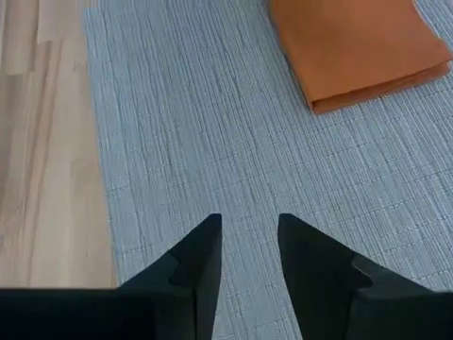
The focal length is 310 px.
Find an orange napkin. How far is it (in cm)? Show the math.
Pixel: (364, 48)
Edges: (289, 59), (422, 19)
Size in pixels = sqrt((422 - 289)^2 + (59 - 19)^2) = 139 px
Actual size ≈ 11.9 cm
Depth = focal length * actual size / size in pixels = 310 * 11.9 / 139 = 26.5 cm
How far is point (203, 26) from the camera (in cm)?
31.7
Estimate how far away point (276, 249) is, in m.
0.24
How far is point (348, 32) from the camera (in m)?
0.27
